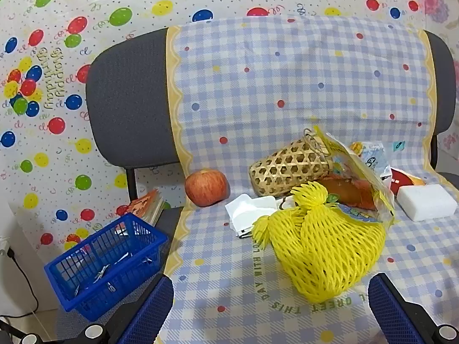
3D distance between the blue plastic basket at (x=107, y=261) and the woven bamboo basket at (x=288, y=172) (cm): 33
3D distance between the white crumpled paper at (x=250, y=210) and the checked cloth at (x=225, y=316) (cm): 17
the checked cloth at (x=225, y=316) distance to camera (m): 0.28
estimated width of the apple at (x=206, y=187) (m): 0.08
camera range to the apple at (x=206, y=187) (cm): 46
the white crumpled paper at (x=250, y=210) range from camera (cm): 39
